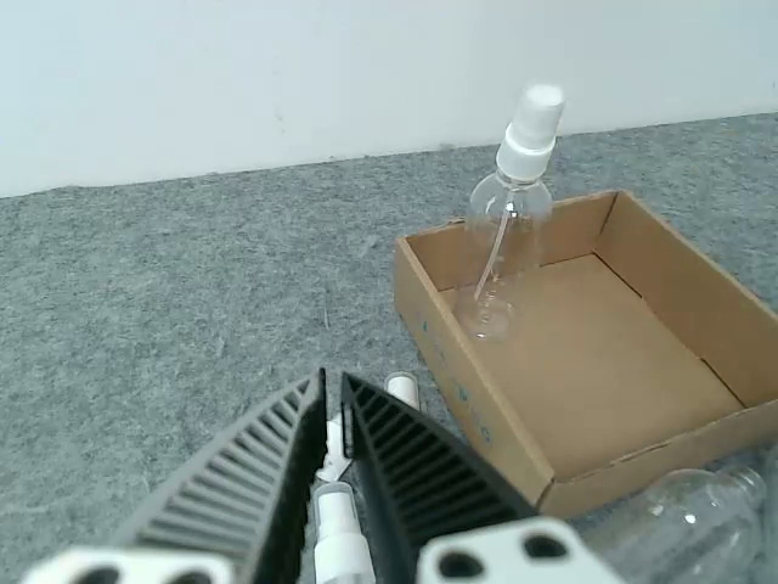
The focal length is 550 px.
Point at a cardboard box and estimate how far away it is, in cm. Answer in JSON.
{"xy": [457, 353], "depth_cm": 25.1}
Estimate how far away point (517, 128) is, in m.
0.23
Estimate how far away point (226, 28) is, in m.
0.36
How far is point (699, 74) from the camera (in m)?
0.48
